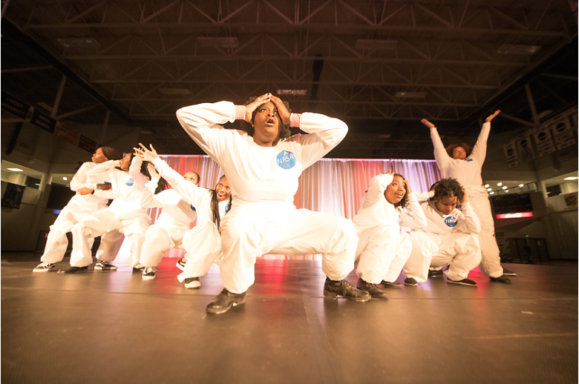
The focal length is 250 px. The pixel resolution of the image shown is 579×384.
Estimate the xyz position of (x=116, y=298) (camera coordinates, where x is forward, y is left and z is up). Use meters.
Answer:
(1.53, 1.03, -0.64)

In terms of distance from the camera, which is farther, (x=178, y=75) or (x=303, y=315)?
(x=178, y=75)

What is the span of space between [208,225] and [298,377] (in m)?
1.87

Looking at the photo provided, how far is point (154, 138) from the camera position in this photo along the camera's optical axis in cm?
940

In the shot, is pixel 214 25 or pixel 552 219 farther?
pixel 552 219

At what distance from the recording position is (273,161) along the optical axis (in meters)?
1.71

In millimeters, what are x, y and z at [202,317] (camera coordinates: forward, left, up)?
(1176, 403, -581)

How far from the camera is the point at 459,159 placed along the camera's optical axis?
3.50 meters

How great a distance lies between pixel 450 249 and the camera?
2.64 metres

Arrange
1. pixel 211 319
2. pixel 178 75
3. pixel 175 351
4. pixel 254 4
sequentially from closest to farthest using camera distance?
pixel 175 351, pixel 211 319, pixel 254 4, pixel 178 75

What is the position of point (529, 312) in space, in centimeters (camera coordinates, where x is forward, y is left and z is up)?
(133, -126, -63)

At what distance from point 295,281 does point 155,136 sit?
28.7 ft

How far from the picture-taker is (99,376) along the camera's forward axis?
0.64 metres

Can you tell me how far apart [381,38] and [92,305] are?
283 inches

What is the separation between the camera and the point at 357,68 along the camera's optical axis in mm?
6918

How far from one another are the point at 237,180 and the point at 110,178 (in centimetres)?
284

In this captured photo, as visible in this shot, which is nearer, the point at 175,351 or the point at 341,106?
the point at 175,351

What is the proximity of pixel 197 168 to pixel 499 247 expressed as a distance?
35.1 ft

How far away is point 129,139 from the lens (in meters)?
8.74

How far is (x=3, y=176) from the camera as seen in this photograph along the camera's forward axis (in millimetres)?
7285

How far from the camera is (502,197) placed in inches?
344

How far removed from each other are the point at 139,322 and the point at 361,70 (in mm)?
7591

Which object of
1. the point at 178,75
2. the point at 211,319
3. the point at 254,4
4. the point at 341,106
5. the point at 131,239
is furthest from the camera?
the point at 341,106
